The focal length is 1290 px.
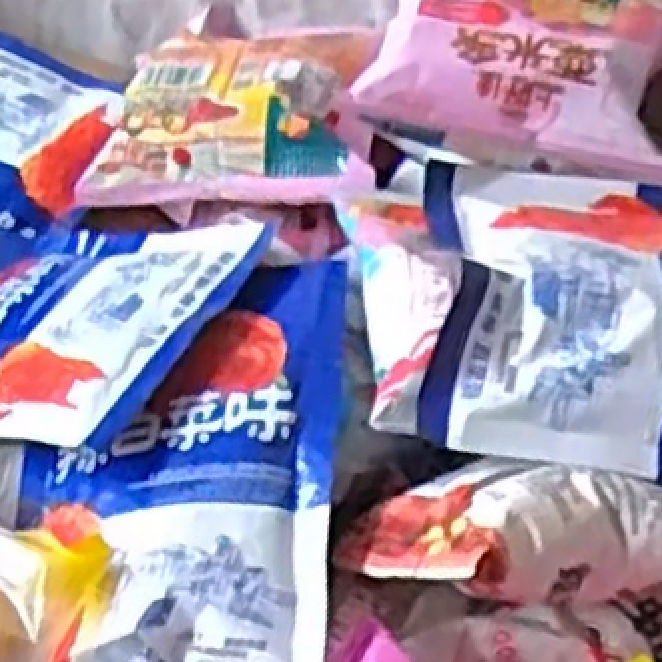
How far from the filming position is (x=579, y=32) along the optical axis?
0.489 metres

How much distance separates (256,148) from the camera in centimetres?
50.5

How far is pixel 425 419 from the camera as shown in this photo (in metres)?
0.395

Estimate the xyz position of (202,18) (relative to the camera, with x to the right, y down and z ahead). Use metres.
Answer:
(-0.065, -0.155, 0.645)

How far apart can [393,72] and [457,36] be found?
27mm

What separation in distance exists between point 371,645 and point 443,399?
0.077 meters

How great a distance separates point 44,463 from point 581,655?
187mm

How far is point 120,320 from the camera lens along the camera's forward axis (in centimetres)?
45.8

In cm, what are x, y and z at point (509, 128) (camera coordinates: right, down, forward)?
(6.2, -7.1, 47.4)

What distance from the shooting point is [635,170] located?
18.42 inches

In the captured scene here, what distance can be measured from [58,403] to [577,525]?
0.176 m

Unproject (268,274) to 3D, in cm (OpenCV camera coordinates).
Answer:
(-2.3, -2.0, 47.0)

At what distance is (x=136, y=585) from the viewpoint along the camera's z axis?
393mm

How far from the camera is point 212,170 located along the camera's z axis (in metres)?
0.511

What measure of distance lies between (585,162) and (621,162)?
0.039 ft

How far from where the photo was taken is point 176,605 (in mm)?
383

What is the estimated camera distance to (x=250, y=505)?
0.401 meters
